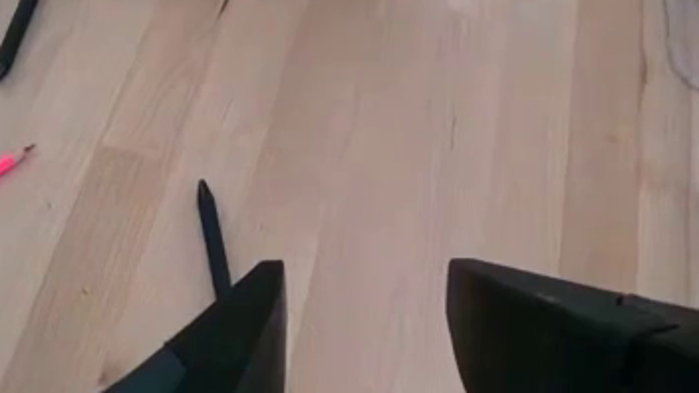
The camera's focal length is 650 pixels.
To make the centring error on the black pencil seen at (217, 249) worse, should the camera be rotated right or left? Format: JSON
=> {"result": "right"}
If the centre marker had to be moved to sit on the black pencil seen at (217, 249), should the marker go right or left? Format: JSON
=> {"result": "left"}
